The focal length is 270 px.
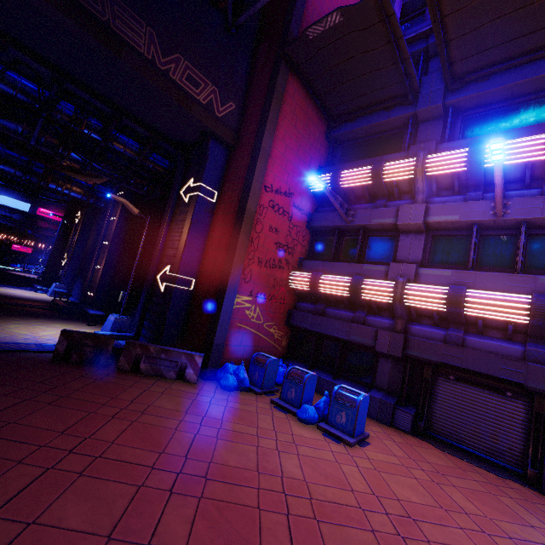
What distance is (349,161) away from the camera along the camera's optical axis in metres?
13.3

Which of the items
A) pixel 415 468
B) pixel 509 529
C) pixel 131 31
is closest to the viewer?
pixel 509 529

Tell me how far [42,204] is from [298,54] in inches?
1503

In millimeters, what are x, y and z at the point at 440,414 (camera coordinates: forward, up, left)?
(8594, -4471, -5304)

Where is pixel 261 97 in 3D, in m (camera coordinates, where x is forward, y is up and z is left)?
(11.38, 7.31, 0.44)

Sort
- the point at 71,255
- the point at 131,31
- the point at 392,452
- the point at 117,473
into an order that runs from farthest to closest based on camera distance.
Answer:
the point at 71,255 → the point at 131,31 → the point at 392,452 → the point at 117,473

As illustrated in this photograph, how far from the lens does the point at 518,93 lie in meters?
9.11

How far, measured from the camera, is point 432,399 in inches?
348

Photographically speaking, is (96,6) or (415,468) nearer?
(415,468)

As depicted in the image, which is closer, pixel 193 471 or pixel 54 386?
pixel 193 471

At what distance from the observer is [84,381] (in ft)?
23.4

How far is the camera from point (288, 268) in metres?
12.3

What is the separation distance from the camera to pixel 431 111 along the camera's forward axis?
10570 mm

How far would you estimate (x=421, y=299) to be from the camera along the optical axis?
8.71 m

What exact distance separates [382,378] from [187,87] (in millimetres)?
12799

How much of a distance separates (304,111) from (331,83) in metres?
1.52

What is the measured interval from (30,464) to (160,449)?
1840 millimetres

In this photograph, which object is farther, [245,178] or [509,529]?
[245,178]

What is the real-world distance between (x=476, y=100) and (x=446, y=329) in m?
8.24

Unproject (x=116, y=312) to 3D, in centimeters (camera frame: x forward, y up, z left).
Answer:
(1561, -227, 895)

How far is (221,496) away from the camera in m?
4.13

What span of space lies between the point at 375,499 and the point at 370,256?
8.40 m

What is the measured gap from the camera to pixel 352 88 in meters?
11.6
